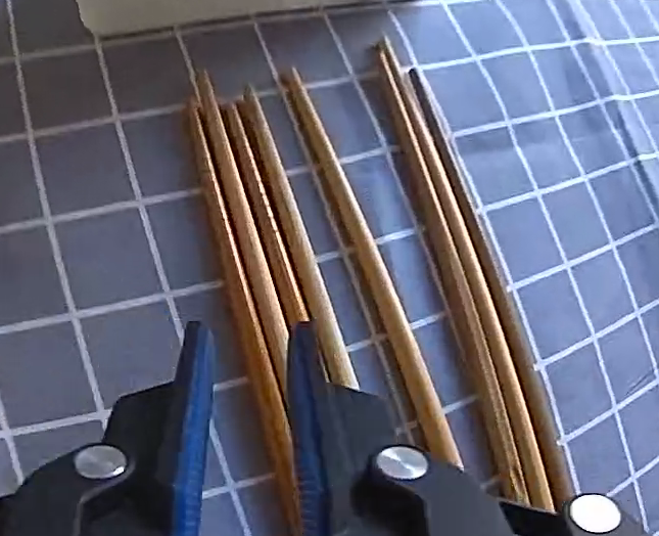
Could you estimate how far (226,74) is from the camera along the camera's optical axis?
0.612 feet

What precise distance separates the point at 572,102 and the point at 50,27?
19.4 cm

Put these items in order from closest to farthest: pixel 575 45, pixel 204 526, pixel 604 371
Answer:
pixel 204 526 → pixel 604 371 → pixel 575 45

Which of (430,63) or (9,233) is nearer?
(9,233)

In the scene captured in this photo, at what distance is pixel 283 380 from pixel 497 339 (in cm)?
6.8

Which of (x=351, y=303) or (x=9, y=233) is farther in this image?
(x=351, y=303)

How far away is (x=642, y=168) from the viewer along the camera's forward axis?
23.0cm

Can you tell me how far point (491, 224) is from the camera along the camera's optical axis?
0.20 m

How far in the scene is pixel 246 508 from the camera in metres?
0.16

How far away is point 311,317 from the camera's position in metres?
0.18

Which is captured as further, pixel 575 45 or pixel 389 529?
pixel 575 45

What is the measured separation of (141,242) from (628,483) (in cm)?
18.2

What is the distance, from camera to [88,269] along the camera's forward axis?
160mm

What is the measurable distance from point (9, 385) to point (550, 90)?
211 mm

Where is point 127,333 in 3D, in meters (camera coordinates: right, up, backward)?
(-0.053, -0.018, -0.159)

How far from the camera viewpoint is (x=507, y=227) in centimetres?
20.5

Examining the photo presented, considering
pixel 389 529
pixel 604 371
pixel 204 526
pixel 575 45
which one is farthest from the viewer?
pixel 575 45

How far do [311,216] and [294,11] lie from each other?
0.241ft

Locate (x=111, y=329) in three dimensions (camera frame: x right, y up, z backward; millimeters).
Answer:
(-56, -17, -158)

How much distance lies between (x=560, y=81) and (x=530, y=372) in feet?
0.38

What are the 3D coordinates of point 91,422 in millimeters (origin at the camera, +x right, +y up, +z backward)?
(-60, -41, -151)

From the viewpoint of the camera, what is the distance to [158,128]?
0.576 ft

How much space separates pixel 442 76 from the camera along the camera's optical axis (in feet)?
0.70
